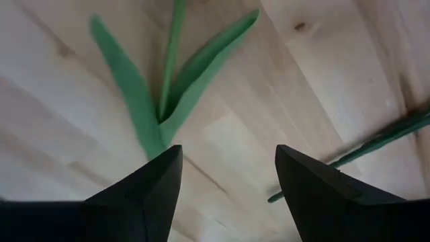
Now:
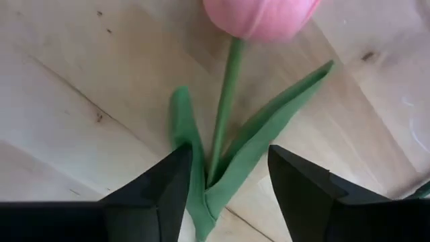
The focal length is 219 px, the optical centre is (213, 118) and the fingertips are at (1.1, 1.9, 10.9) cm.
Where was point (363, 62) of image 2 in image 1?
[296, 31]
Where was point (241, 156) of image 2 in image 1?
[187, 95]
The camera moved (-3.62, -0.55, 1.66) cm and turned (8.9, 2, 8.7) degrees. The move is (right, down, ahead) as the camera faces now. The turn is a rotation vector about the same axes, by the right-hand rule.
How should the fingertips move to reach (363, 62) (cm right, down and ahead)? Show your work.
Match in image 1: (296, 31)
Lens distortion: small
Corrected for the turn = (296, 31) rotated by (-8.9, -2, -8.7) degrees = (273, 59)
Shift in x = 273 - 363 = -90 px
Pixels from centre = 273 - 213 = 60 px
Depth = (focal length · move right - pixels from centre · move ahead) / shift = (219 · (-3.62) - 60 · 1.66) / (-90) = (-792.78 - 99.6) / (-90) = -892.38 / (-90) = 9.9 cm
Right of the camera = (x - centre x) · depth / focal length = (363 - 213) · 9.9 / 219 = 6.8 cm
Down from the camera = (y - centre y) · depth / focal length = (62 - 118) · 9.9 / 219 = -2.5 cm
From the fingertips = (right, down, depth) - fingertips = (6.8, -2.5, 9.9) - (1.1, 1.9, 10.9) = (5.7, -4.4, -1.0) cm
Would closing now pinch that exact spot? no
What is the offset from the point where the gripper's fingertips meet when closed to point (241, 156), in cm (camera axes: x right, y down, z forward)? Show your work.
Match in image 1: (187, 95)
Lens distortion: small
Corrected for the turn = (187, 95) rotated by (-8.9, -2, -8.7) degrees = (179, 134)
Shift in x = 179 - 241 = -62 px
Pixels from centre = 179 - 213 = -34 px
Depth = (focal length · move right - pixels from centre · move ahead) / shift = (219 · (-3.62) - (-34) · 1.66) / (-62) = (-792.78 - (-56.44)) / (-62) = -736.34 / (-62) = 11.9 cm
Right of the camera = (x - centre x) · depth / focal length = (241 - 213) · 11.9 / 219 = 1.5 cm
Down from the camera = (y - centre y) · depth / focal length = (156 - 118) · 11.9 / 219 = 2.1 cm
From the fingertips = (right, down, depth) - fingertips = (1.5, 2.1, 11.9) - (1.1, 1.9, 10.9) = (0.4, 0.2, 1.0) cm
Would closing now pinch that exact spot? maybe
